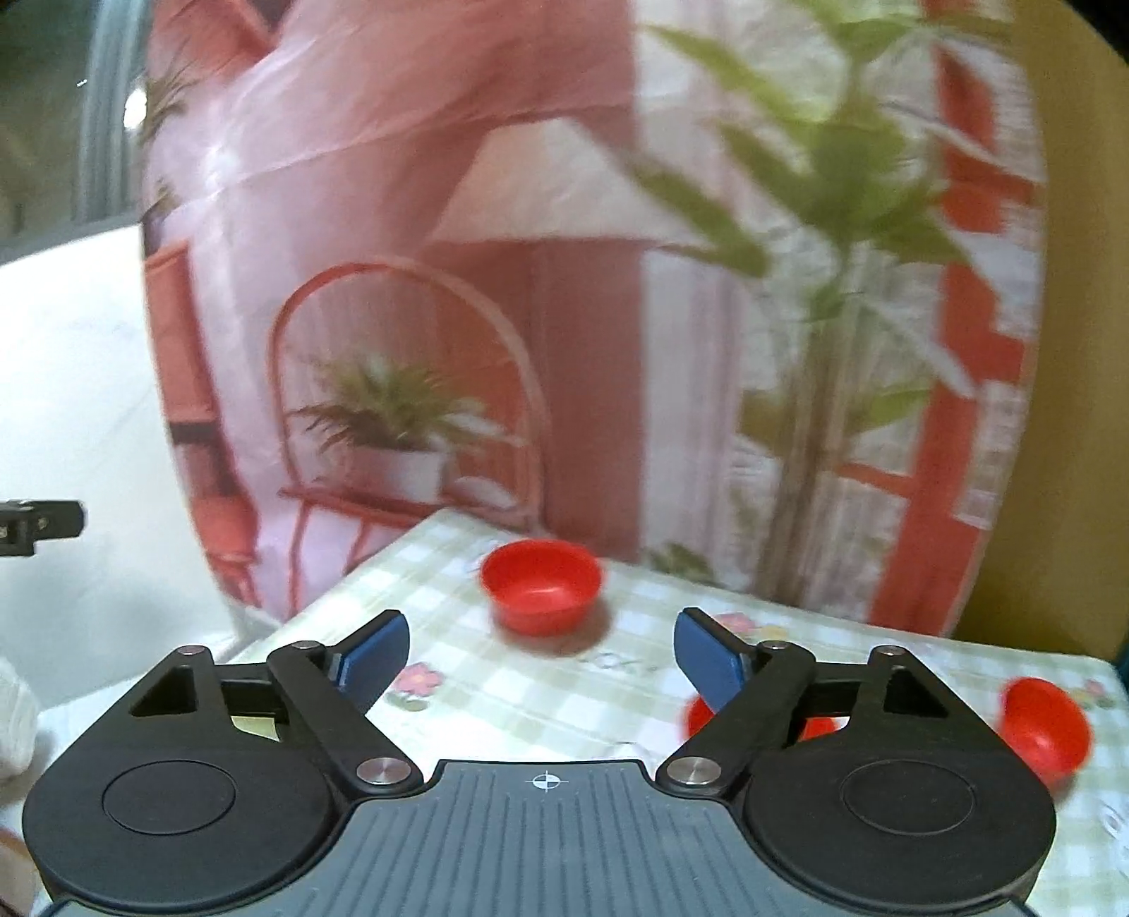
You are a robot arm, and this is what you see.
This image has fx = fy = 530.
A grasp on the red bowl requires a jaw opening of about 4.3 in.
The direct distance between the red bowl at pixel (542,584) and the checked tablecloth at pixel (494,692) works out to 5.4 in.
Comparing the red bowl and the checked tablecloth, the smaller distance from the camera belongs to the checked tablecloth.
